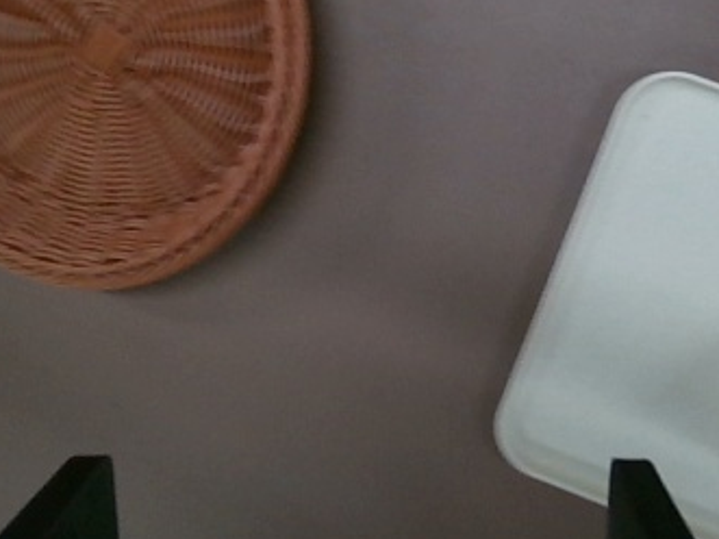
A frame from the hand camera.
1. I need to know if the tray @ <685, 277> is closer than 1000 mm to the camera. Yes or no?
yes
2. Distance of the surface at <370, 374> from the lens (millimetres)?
558 mm
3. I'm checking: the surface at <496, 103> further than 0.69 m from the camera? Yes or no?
no
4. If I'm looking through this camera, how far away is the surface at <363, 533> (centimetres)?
58.1 cm
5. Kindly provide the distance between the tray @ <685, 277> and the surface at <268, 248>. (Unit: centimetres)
26.4 cm
